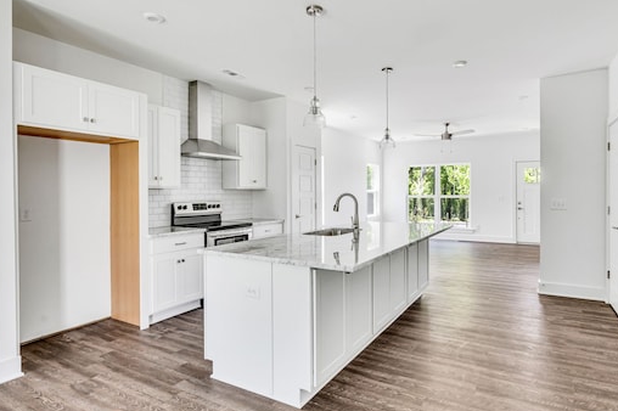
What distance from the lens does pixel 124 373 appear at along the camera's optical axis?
2.82 m

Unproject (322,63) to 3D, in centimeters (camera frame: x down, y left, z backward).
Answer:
(-154, -16, -414)

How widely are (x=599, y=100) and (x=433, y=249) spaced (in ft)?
15.6

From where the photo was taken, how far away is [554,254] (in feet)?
14.5

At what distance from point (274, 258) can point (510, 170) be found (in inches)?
337

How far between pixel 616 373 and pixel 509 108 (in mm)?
4736

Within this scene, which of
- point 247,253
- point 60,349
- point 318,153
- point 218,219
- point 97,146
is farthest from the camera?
point 318,153

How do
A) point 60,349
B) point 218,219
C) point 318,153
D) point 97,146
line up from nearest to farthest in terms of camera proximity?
point 60,349 → point 97,146 → point 218,219 → point 318,153

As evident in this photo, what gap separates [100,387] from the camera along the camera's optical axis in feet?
8.65

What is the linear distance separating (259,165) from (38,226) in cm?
275

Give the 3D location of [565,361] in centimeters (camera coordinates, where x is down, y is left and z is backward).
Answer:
(116, -191, -276)

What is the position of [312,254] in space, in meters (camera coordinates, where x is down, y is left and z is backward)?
(0.30, -0.02, -2.35)

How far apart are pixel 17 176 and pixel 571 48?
196 inches

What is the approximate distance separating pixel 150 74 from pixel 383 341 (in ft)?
12.4

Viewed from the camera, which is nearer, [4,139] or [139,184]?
[4,139]

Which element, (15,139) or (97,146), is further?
(97,146)

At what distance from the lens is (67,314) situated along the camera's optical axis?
3.77 metres

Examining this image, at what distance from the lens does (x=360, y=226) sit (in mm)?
4042

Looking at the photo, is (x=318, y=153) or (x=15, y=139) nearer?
(x=15, y=139)

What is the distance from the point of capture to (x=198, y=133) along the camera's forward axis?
15.7ft

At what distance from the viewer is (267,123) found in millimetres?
5787

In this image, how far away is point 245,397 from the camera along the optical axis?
2.45 m

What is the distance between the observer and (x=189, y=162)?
16.2 ft
